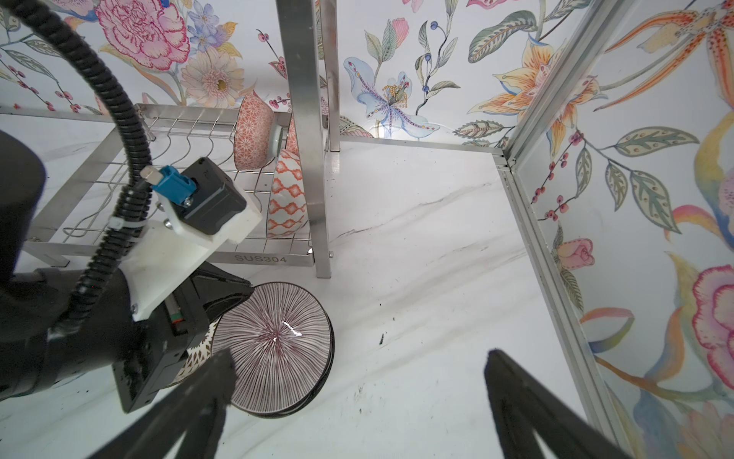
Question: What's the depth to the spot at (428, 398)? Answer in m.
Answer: Approx. 0.300 metres.

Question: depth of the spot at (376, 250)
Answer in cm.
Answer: Approx. 40.7 centimetres.

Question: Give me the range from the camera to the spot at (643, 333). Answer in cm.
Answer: Approx. 31.6 centimetres.

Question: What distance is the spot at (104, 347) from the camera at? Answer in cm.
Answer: Approx. 14.7 centimetres.

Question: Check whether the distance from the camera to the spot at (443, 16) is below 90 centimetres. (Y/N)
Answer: Y.

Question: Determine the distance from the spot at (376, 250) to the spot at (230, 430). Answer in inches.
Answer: Approx. 10.6 inches.

